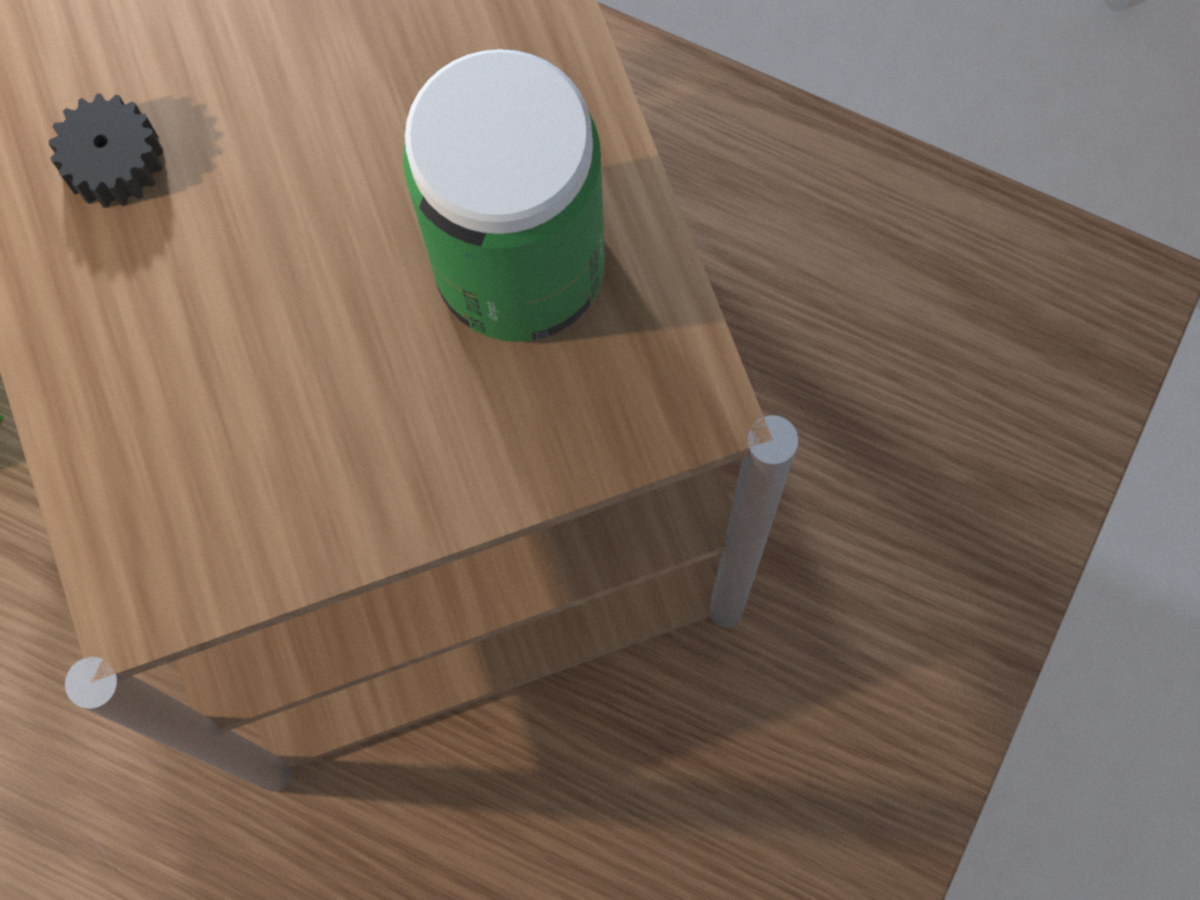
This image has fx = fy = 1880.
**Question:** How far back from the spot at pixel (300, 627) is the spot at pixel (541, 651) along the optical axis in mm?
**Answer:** Approximately 192 millimeters.

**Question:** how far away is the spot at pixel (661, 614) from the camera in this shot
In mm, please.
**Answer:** Approximately 1158 millimeters.

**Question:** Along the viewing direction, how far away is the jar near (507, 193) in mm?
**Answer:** Approximately 666 millimeters.

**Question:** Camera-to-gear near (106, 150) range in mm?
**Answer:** Approximately 797 millimeters.

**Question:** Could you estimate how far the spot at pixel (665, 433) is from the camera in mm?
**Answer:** Approximately 782 millimeters.

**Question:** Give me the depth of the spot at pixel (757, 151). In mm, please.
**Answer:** Approximately 1251 millimeters.

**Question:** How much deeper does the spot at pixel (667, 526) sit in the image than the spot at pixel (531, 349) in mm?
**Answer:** Approximately 180 millimeters.

